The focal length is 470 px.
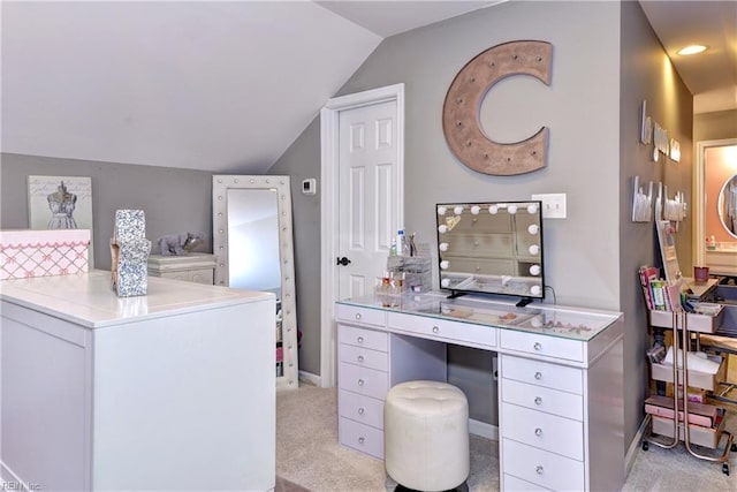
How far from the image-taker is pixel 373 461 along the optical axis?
2.50 meters

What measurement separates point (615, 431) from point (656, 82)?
2186mm

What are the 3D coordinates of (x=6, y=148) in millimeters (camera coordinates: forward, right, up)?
(2650, -2029, 548)

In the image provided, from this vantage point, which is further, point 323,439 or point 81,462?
point 323,439

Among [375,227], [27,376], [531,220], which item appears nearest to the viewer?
[27,376]

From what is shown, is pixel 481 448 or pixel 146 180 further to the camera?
pixel 146 180

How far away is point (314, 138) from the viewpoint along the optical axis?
143 inches

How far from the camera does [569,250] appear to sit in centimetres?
241

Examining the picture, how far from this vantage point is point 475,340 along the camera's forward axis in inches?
83.9

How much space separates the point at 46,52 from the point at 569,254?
8.99 feet

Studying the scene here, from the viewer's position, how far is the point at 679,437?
2.56m

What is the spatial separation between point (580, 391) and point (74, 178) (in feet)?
9.96

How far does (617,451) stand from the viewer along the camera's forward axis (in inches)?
85.7

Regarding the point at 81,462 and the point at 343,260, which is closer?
the point at 81,462

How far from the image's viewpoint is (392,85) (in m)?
3.12

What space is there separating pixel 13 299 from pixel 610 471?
256 centimetres

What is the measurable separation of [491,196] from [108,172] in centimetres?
244

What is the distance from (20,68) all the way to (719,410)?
13.3 ft

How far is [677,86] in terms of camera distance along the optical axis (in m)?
3.76

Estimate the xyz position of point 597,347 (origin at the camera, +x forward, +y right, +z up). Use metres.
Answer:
(1.91, 0.92, -0.41)

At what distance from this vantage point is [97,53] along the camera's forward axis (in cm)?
237

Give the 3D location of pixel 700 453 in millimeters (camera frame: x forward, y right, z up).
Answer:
(2535, 1781, -1111)

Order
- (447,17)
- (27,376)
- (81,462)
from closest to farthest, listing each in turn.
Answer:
1. (81,462)
2. (27,376)
3. (447,17)
